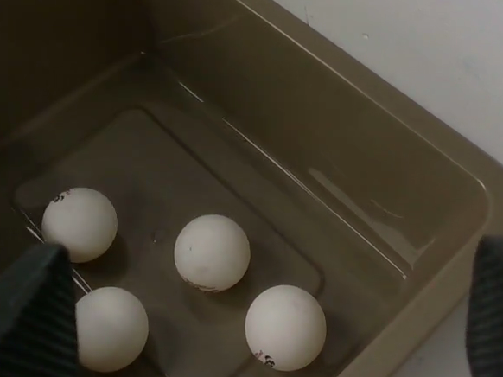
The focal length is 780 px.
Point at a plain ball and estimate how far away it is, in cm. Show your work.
Position in the image: (80, 216)
Edge pixels: (54, 199), (109, 246)
Span in pixels = sqrt((109 - 54)^2 + (246 - 199)^2) = 72 px
Real span ≈ 3.9 cm
Depth = focal length * real span / span in pixels = 780 * 3.9 / 72 = 42.2 cm
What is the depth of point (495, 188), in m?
0.36
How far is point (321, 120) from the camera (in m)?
0.43
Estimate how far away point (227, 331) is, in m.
0.41
